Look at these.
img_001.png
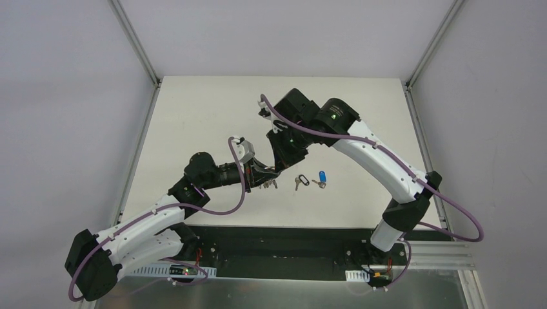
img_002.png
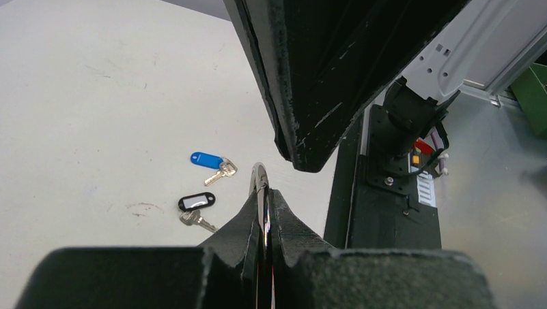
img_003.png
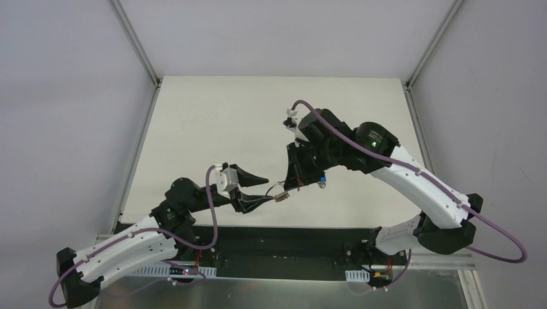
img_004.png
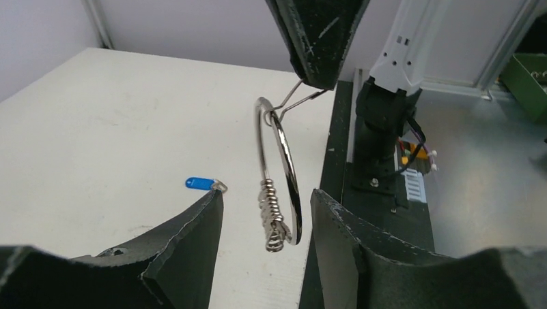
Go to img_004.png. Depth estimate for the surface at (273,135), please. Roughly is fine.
~56cm.
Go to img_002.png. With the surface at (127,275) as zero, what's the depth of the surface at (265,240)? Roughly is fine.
~7cm.
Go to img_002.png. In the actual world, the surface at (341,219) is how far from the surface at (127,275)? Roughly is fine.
~41cm.
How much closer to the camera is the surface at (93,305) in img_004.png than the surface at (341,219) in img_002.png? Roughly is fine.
37cm.
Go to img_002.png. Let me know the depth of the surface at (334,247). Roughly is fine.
~39cm.
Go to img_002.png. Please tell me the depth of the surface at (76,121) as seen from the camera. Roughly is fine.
~43cm.
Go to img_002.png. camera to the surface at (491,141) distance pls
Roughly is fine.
~59cm.
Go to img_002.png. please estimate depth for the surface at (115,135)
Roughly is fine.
~43cm.
